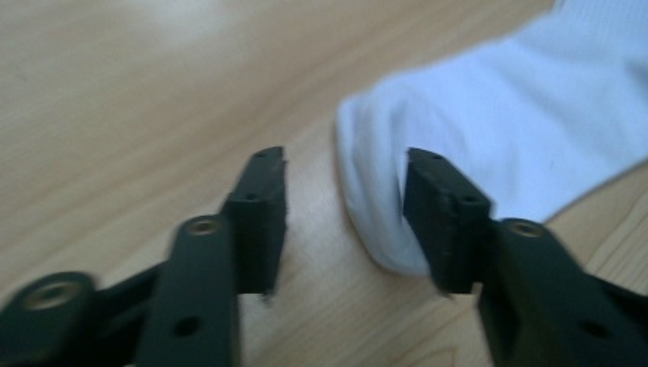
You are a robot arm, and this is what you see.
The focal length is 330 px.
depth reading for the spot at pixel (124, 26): 17.5 centimeters
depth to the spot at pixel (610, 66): 17.9 centimeters
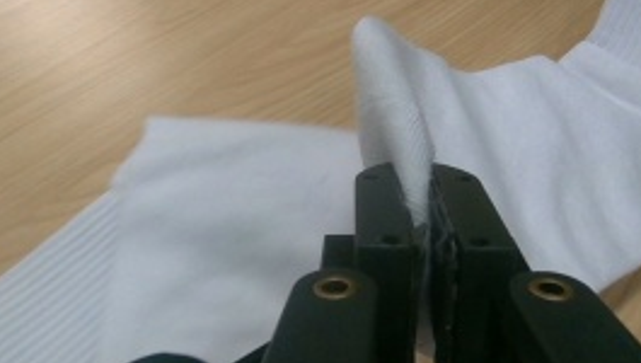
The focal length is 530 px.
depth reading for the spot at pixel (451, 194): 10.0 centimeters
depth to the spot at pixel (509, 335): 7.2 centimeters
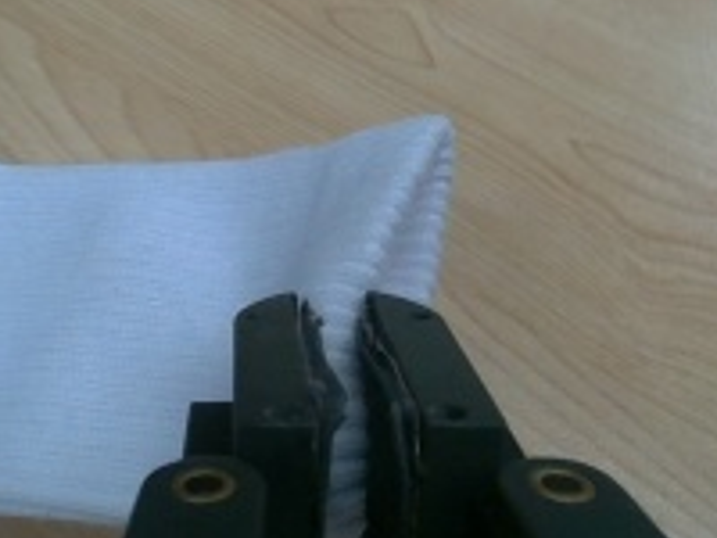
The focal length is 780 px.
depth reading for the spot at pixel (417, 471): 7.5 centimeters
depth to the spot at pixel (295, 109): 18.8 centimeters
